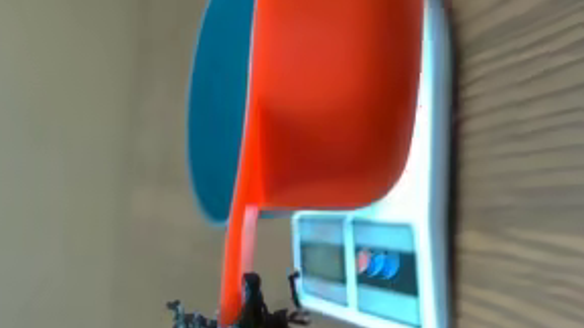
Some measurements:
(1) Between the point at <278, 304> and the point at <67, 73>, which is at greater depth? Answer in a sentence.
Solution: My answer is the point at <67, 73>.
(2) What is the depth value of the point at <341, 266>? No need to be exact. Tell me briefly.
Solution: About 17 in.
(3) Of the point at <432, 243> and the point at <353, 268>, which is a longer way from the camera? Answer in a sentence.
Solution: The point at <353, 268> lies farther out.
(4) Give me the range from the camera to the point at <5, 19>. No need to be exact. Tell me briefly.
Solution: Estimated at 41 in.
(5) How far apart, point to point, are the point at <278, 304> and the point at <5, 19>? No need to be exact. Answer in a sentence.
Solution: That's roughly 30 in.
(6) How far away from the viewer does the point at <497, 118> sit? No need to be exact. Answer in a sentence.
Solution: The point at <497, 118> sits about 13 in away.
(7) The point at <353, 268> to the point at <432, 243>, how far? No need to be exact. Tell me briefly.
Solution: Looks like 3 in.
